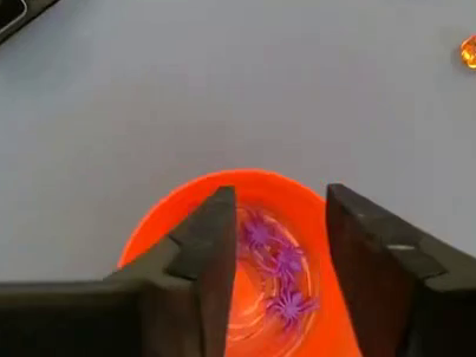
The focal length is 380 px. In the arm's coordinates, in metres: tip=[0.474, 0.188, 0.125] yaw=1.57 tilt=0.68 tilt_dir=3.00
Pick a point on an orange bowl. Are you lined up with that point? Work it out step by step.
Orange bowl: at (269, 192)
Spot straight below the gripper: (237, 240)
Gap right in the image ≈ 0.014 m
Gap up in the image ≈ 0.022 m
Image right, in the arm's axes = (cos(yaw), sin(yaw)) = (cos(1.57), sin(1.57)) = (0.001, 1.000)
Image up, in the arm's axes = (-sin(yaw), cos(yaw)) = (-1.000, 0.001)
Move = gap right × image right + gap up × image up = 0.014 × (0.001, 1.000) + 0.022 × (-1.000, 0.001) = (-0.022, 0.014) m
Target = tip + move = (0.474, 0.188) + (-0.022, 0.014) = (0.452, 0.202) m
Distance to move = √((-0.022)² + 0.014²) = 0.026 m
Lined up (within 0.02 m)? 0.026 ≥ 0.02, so no
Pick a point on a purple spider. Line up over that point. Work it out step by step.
Purple spider: at (287, 304)
Spot straight below the gripper: (237, 240)
Gap right in the image ≈ 0.028 m
Gap up in the image ≈ -0.034 m
Image right, in the arm's axes = (cos(yaw), sin(yaw)) = (cos(1.57), sin(1.57)) = (0.001, 1.000)
Image up, in the arm's axes = (-sin(yaw), cos(yaw)) = (-1.000, 0.001)
Move = gap right × image right + gap up × image up = 0.028 × (0.001, 1.000) + (-0.034) × (-1.000, 0.001) = (0.034, 0.028) m
Target = tip + move = (0.474, 0.188) + (0.034, 0.028) = (0.508, 0.216) m
Distance to move = √(0.034² + 0.028²) = 0.044 m
Lined up before moving (within 0.02 m)? 0.044 ≥ 0.02, so no
